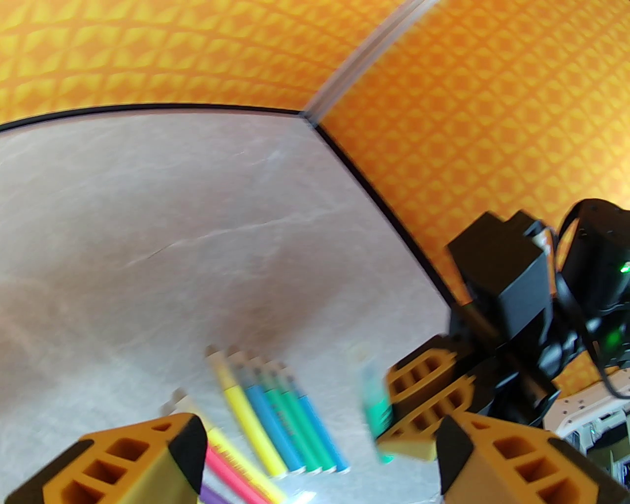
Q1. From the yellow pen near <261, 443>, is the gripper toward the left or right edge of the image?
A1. right

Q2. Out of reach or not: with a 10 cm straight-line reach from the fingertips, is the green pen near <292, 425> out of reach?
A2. yes

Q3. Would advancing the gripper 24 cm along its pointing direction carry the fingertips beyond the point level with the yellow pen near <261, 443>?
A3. yes

